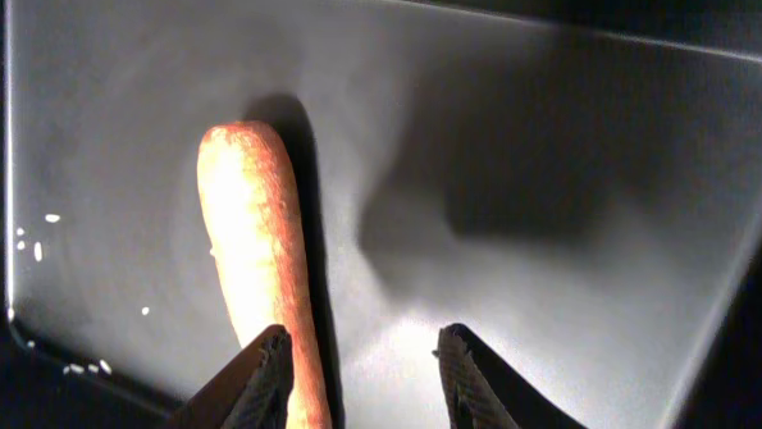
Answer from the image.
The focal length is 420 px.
Getting the fingertips onto the carrot near column 250, row 250 requires moving 29 millimeters left, 11 millimeters up and 23 millimeters forward.
Relative to the gripper, the tray near column 526, row 121 is on the right.
For the fingertips to be even with the tray near column 526, row 121, the arm must advance 37 millimeters.
